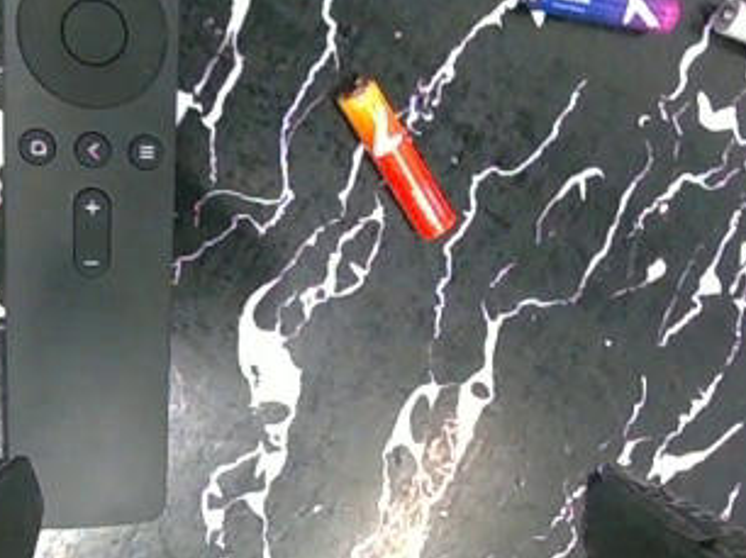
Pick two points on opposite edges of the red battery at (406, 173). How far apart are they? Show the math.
True span ≈ 4.5 cm
Opposite edges: (353, 85), (443, 233)
Span in pixels = √((443 - 353)² + (233 - 85)²) = 173 px
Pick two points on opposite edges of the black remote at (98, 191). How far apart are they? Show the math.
True span ≈ 3.7 cm
Opposite edges: (6, 191), (174, 191)
Span in pixels = 174 - 6 = 168 px
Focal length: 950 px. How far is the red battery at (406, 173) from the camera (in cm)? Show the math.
Depth = focal length × true span / span in pixels = 950 × 4.5 / 173 = 24.7 cm
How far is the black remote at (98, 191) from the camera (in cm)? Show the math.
Depth = focal length × true span / span in pixels = 950 × 3.7 / 168 = 20.9 cm
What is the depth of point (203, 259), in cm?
23.9
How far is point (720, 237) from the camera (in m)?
0.289
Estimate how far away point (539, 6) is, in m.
0.246
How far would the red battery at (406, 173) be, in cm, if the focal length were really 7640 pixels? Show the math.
Depth = focal length × true span / span in pixels = 7640 × 4.5 / 173 = 198.7 cm
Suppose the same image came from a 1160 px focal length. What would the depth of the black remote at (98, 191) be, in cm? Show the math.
Depth = focal length × true span / span in pixels = 1160 × 3.7 / 168 = 25.5 cm
